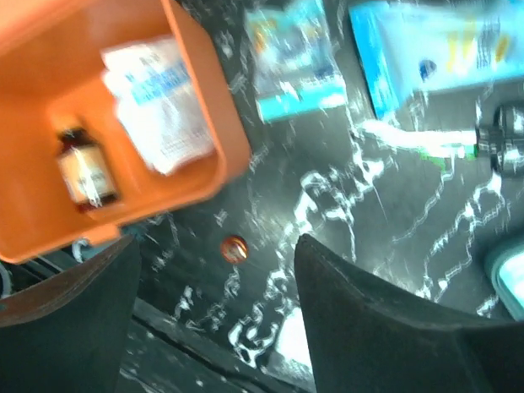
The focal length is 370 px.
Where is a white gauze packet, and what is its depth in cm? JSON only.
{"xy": [147, 79], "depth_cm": 31.2}
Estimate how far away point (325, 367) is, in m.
0.107
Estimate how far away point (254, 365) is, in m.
0.392
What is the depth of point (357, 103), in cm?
32.6
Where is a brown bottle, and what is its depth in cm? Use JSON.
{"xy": [82, 162], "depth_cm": 35.9}
